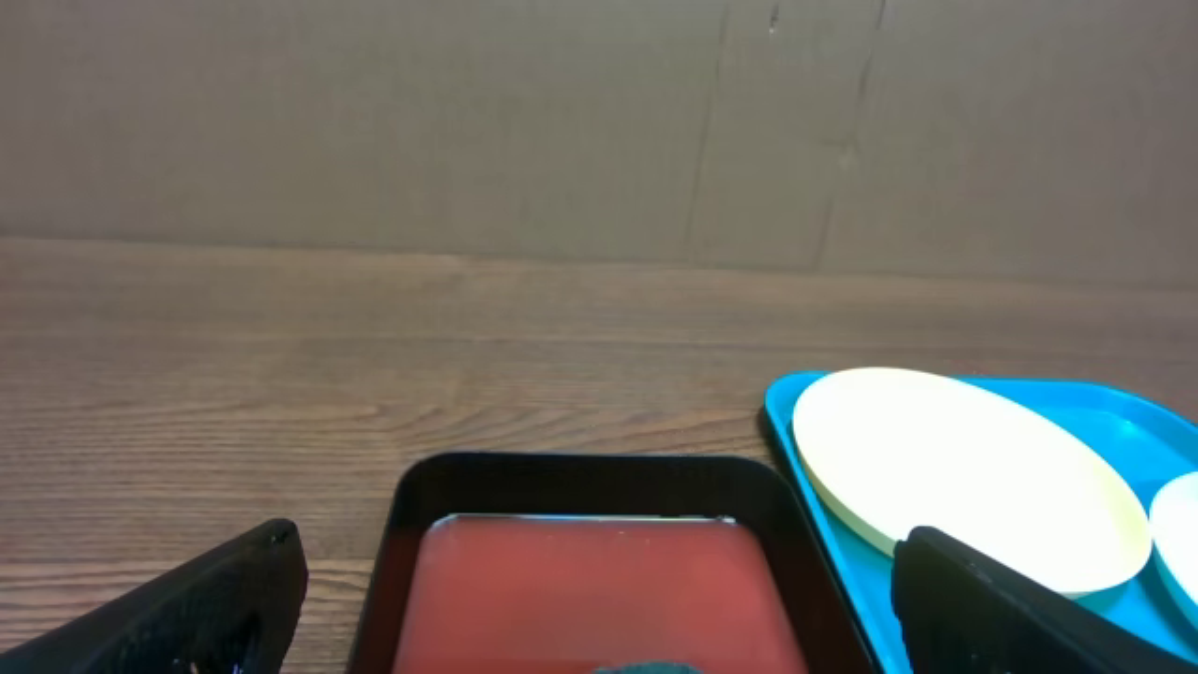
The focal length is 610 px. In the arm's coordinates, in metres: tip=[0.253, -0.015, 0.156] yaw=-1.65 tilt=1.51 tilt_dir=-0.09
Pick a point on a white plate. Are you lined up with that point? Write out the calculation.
White plate: at (925, 452)
Spot straight below the gripper: below the picture
Gap right in the picture ~ 0.220 m
Gap up in the picture ~ 0.230 m
Picture right, in the arm's axes = (cos(yaw), sin(yaw)) = (cos(-1.65), sin(-1.65)) = (-0.079, -0.997)
Picture up, in the arm's axes = (-sin(yaw), cos(yaw)) = (0.997, -0.079)
Move = gap right * picture right + gap up * picture up = 0.220 * (-0.079, -0.997) + 0.230 * (0.997, -0.079) = (0.212, -0.238) m
Target = tip + move = (0.253, -0.015) + (0.212, -0.238) = (0.465, -0.253) m
Length of the move = sqrt(0.212**2 + (-0.238)**2) = 0.319 m
Lined up (within 0.02 m)? 0.319 >= 0.02, so no
